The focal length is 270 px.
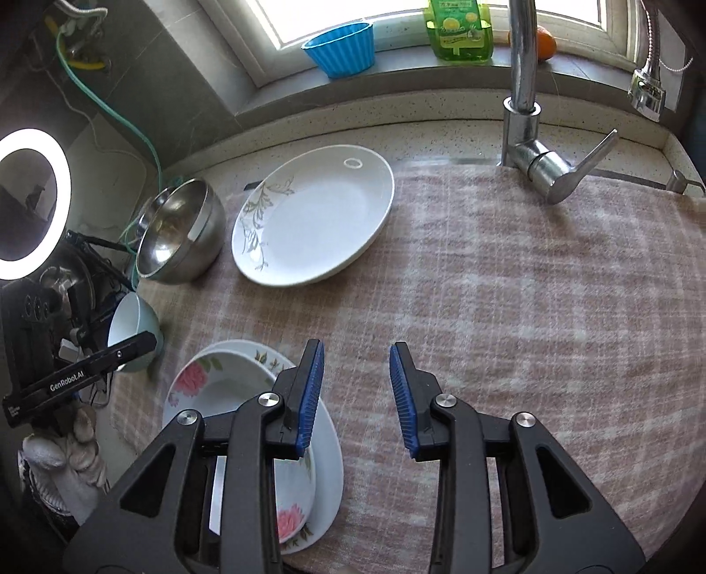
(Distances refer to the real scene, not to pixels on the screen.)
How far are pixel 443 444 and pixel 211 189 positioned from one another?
0.322 meters

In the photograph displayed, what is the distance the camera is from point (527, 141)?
0.627ft

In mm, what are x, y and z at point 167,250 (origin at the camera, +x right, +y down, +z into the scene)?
(-254, -40, 307)

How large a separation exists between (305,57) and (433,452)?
0.568 metres

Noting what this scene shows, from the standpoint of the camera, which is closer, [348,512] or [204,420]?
[204,420]

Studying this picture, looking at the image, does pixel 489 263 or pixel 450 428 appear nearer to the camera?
pixel 450 428

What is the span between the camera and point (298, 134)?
1.375 ft

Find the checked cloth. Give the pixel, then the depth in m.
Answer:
(508,287), 0.189 m

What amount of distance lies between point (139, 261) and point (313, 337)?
0.265 meters

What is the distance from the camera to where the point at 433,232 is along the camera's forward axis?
0.755ft

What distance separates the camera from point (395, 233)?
0.244 meters

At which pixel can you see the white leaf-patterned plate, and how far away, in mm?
(313, 217), 287 mm

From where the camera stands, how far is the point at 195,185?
0.299 metres

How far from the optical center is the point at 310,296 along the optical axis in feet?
0.801

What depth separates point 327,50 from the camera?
275 millimetres

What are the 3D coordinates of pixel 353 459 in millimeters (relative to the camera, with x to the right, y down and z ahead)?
(-1, 137, 175)

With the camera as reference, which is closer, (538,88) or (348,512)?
(348,512)

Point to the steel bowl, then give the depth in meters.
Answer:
(177, 234), 0.312 meters

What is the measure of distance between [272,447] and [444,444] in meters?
0.049

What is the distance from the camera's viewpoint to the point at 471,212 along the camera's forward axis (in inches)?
8.97
